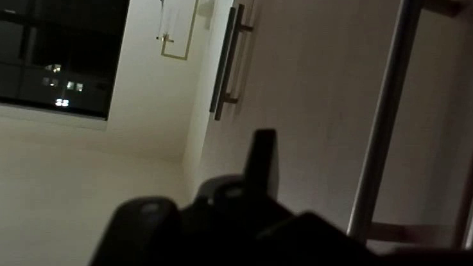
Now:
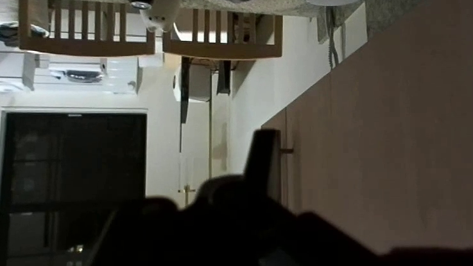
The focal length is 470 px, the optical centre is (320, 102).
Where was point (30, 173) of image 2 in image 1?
out of view
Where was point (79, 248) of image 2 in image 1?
[56, 67]
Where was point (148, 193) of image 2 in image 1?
[127, 32]
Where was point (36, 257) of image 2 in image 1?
[7, 67]
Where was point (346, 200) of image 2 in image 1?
[279, 93]
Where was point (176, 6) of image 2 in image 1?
out of view
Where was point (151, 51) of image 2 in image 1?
out of view
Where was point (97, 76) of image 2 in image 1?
out of view
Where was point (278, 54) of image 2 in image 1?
out of view
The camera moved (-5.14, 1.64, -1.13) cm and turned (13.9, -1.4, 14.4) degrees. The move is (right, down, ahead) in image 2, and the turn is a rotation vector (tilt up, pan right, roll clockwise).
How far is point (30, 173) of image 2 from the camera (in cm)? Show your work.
In image 1: out of view, so can't triangulate
Estimated depth ≈ 442.6 cm
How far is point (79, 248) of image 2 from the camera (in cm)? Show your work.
In image 1: (56, 67)
Lens distortion: small
With the camera's turn undone = (56, 67) rotated by (-13.9, 1.4, -14.4) degrees = (78, 247)
Parallax in x = 78 - 79 = -1 px, too small to triangulate
Estimated depth ≈ 440.9 cm
